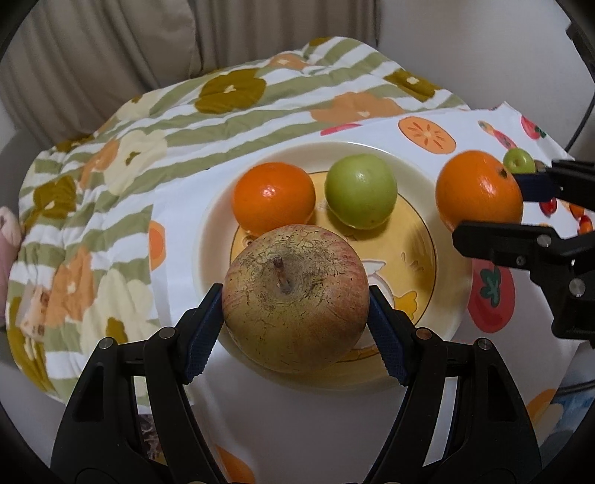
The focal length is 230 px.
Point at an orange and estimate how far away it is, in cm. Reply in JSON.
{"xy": [273, 195], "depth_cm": 14.3}
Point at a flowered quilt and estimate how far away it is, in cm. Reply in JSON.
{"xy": [199, 116], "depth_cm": 62.9}
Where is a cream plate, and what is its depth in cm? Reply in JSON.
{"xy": [409, 257], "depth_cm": 16.0}
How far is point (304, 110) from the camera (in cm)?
59.4
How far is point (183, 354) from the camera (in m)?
0.063
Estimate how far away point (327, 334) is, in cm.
8.0
